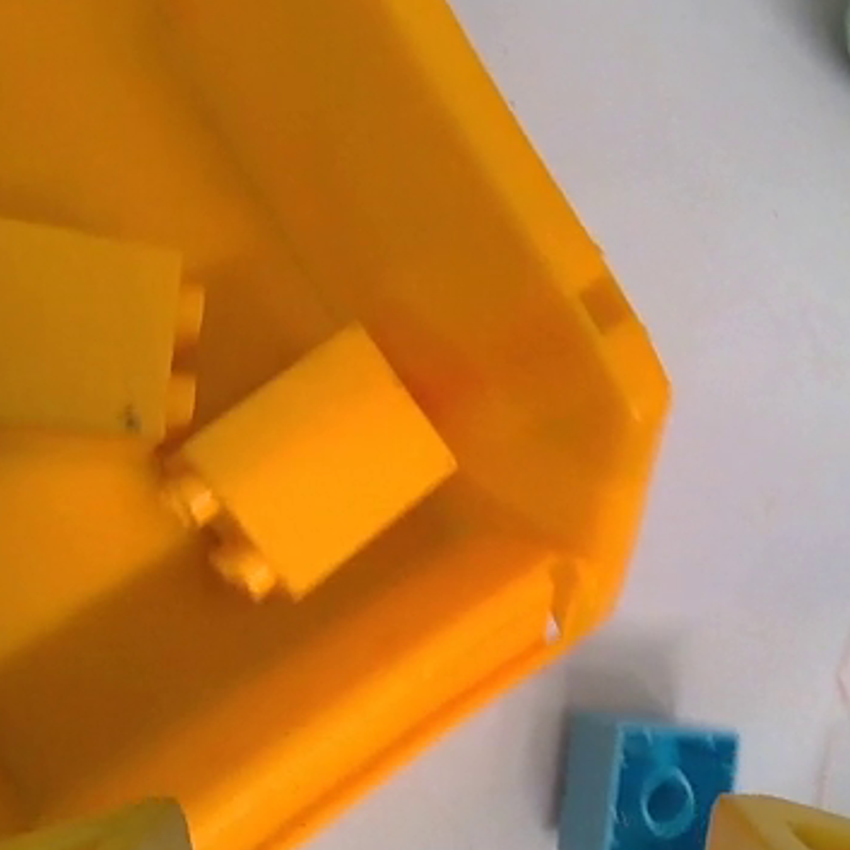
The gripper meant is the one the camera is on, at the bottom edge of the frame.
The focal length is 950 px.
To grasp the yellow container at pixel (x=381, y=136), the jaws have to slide left.
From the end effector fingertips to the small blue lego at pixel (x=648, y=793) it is 11.9 cm.
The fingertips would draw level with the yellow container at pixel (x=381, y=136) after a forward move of 8.7 cm.
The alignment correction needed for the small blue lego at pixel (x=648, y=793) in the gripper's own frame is 4.4 cm right and 7.2 cm down.
